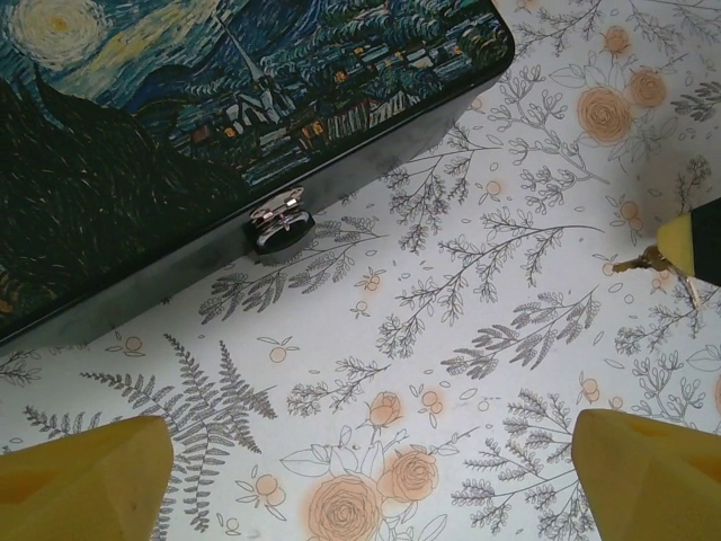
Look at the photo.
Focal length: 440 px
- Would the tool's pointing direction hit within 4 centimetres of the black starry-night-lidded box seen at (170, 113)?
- no
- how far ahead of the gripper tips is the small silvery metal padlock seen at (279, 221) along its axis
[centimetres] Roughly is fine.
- Approximately 11 centimetres.
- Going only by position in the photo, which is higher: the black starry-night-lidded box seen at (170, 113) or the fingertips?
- The black starry-night-lidded box seen at (170, 113) is higher in the photo.
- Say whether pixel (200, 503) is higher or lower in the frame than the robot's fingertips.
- In the frame, pixel (200, 503) appears lower than the robot's fingertips.
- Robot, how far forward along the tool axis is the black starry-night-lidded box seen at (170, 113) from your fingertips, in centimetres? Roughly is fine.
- It's 10 centimetres.
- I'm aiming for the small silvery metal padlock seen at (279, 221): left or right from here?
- The answer is left.
